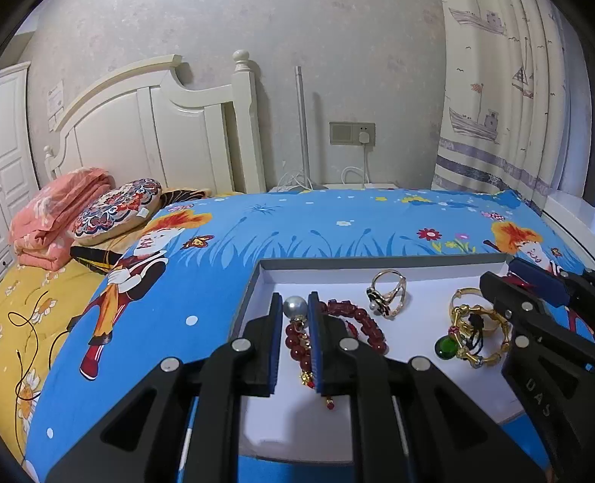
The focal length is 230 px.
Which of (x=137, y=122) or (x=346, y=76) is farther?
(x=137, y=122)

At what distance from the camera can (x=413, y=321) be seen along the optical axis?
0.180 meters

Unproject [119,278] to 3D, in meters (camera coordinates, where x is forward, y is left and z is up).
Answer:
(0.248, 0.241, -0.050)

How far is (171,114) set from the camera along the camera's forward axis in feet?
2.420

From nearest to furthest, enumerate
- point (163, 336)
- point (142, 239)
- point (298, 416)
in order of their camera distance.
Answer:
1. point (298, 416)
2. point (163, 336)
3. point (142, 239)

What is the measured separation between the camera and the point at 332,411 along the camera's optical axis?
0.126m

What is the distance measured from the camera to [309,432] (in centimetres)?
11.4

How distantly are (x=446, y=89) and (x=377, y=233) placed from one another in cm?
60.8

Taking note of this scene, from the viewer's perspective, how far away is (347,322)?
0.186m

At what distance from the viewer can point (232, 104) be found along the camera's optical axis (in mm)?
730

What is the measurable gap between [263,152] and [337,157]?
291 mm

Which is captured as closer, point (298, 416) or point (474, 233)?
point (298, 416)

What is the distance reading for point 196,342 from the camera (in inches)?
7.14

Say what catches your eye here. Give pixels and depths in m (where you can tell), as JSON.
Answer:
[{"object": "folded pink blanket", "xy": [57, 213]}, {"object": "grey pearl earring", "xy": [295, 307], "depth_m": 0.119}, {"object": "patterned cushion", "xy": [118, 209], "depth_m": 0.541}, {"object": "gold ring", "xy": [387, 292]}, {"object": "bed", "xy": [296, 229], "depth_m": 0.330}, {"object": "shallow white tray", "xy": [334, 264], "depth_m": 0.219}]

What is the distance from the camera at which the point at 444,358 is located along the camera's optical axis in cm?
14.2

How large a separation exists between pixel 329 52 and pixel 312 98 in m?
0.202

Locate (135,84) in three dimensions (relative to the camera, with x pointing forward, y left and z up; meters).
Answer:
(0.643, 0.688, 0.672)
